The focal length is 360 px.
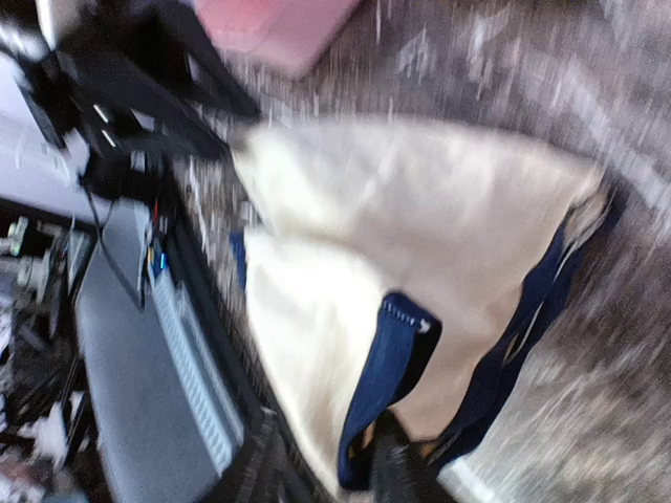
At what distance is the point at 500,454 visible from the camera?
0.192 metres

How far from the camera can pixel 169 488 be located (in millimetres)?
393

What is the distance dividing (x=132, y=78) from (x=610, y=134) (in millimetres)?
287

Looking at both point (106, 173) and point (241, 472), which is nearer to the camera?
point (241, 472)

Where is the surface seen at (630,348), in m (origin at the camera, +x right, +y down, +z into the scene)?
(0.185, 0.059, 0.158)

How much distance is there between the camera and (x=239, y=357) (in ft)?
1.174

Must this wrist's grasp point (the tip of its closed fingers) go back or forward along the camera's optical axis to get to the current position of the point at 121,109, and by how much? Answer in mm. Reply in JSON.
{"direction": "forward", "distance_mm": 39}

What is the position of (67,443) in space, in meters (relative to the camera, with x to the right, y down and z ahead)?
(-0.663, 0.495, 0.665)

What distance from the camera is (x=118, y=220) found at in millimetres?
672

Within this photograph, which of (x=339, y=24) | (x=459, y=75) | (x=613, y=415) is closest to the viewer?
(x=613, y=415)

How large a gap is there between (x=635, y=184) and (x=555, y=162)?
6.0 cm

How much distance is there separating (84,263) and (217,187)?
615 millimetres

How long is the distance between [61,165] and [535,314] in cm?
54.1

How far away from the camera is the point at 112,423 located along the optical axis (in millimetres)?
540

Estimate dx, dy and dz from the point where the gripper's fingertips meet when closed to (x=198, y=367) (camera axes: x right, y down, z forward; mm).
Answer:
(-151, 86, 300)

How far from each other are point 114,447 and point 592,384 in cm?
72.1

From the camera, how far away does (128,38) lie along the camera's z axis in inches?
5.12

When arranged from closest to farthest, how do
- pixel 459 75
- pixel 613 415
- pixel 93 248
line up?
1. pixel 613 415
2. pixel 459 75
3. pixel 93 248

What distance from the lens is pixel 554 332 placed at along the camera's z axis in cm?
19.2

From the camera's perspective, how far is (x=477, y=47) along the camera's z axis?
0.862 feet

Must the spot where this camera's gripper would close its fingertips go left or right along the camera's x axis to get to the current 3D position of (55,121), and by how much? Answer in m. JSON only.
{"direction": "left", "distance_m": 0.133}

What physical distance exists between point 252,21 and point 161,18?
32.6 centimetres

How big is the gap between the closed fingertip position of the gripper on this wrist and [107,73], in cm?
16.2

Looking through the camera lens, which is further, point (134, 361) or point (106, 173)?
point (134, 361)

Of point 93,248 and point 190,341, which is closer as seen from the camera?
point 190,341

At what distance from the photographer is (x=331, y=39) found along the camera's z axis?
1.212ft

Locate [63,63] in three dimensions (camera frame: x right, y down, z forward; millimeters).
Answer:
(-119, -85, 117)
